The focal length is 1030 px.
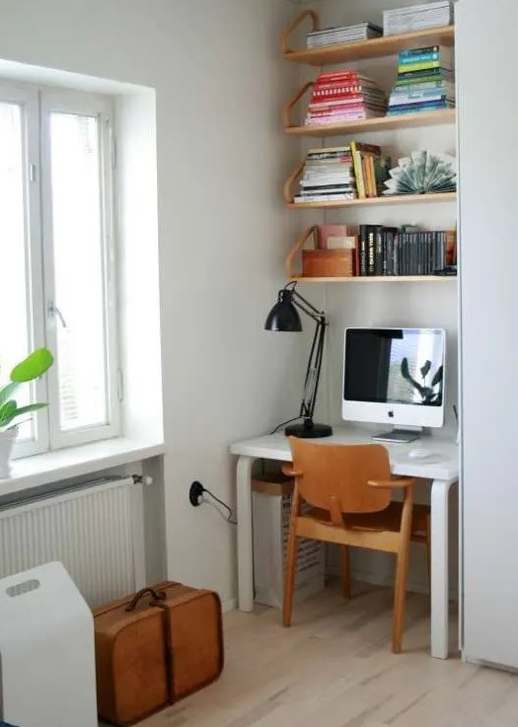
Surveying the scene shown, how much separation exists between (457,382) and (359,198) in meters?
0.86

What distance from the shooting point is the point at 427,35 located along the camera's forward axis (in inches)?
153

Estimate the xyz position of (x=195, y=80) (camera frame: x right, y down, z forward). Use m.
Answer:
(-0.24, -1.09, 3.95)

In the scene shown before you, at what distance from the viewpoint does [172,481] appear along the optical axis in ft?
12.9

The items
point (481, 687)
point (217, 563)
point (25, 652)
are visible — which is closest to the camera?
point (25, 652)

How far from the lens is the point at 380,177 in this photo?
4.17 meters

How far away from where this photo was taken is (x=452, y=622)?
4.02 m

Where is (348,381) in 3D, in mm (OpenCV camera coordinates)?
(379, 75, 4332)

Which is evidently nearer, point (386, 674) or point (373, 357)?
point (386, 674)

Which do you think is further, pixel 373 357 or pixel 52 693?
pixel 373 357

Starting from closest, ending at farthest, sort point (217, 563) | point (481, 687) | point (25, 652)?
point (25, 652), point (481, 687), point (217, 563)

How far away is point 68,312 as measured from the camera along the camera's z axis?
377cm

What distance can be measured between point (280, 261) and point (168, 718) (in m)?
2.01

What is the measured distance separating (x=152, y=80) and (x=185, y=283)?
30.0 inches

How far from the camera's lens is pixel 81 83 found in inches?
142

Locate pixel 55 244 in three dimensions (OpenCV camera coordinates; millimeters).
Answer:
(-737, -433, 3719)

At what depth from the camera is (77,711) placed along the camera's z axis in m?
2.93

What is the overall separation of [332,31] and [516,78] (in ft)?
3.52

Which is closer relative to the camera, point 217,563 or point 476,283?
point 476,283

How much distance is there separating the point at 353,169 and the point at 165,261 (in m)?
0.90

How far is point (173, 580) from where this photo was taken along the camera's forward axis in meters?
3.94

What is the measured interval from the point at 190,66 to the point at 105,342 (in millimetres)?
1106

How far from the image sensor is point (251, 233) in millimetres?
4277
